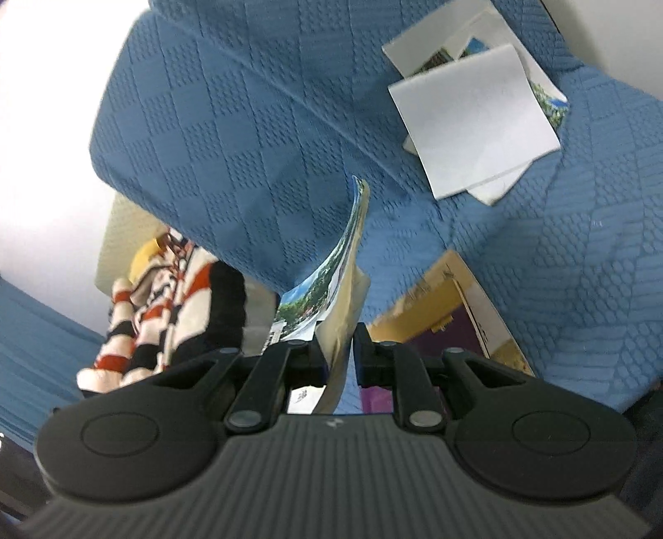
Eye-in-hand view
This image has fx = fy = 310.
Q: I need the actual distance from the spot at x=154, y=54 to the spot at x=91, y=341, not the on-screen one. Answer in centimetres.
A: About 289.0 cm
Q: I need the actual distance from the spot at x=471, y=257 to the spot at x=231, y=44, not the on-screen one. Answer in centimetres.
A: About 36.8 cm
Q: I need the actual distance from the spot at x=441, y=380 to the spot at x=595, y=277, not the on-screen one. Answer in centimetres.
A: About 22.2 cm
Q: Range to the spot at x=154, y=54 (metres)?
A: About 0.300 m
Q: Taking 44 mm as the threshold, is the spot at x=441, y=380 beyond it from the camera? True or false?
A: True
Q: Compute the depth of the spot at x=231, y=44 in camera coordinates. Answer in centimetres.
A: About 27.9 cm
